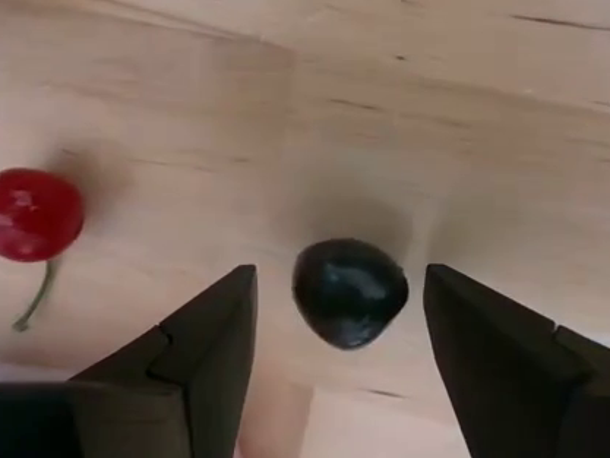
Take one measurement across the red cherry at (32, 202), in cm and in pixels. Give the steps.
Physical span: about 2.3 cm
Edge pixels: (18, 260), (41, 170)
Span in the image = sqrt((41 - 18)^2 + (260 - 170)^2) = 93 px
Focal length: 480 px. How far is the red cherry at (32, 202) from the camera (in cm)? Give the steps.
Depth = focal length * physical span / span in the image = 480 * 2.3 / 93 = 11.9 cm
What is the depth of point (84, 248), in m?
0.136
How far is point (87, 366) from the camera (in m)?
0.160
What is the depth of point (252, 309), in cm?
9.3
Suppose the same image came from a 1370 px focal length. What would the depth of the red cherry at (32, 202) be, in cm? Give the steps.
Depth = focal length * physical span / span in the image = 1370 * 2.3 / 93 = 33.9 cm
